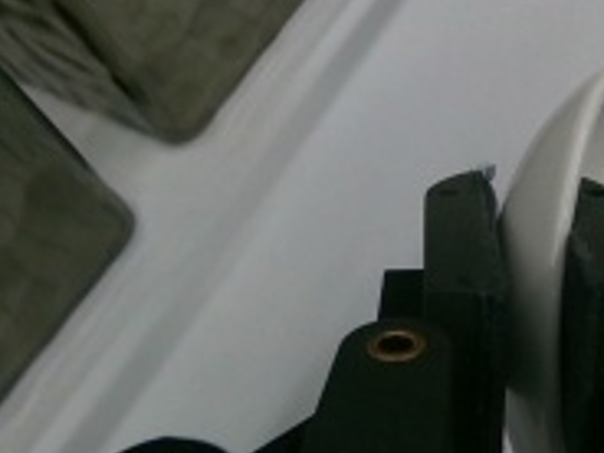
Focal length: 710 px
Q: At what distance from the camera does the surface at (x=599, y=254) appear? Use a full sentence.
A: From where the picture was taken, the surface at (x=599, y=254) is about 7.7 centimetres away.
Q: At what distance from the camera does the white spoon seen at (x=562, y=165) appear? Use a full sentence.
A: From where the picture was taken, the white spoon seen at (x=562, y=165) is about 9.2 centimetres away.
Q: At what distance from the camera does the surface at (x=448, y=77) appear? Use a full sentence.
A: From where the picture was taken, the surface at (x=448, y=77) is about 21.0 centimetres away.
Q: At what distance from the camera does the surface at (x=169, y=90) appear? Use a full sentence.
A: From where the picture was taken, the surface at (x=169, y=90) is about 20.5 centimetres away.
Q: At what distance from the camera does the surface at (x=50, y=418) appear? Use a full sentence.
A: From where the picture was taken, the surface at (x=50, y=418) is about 19.6 centimetres away.
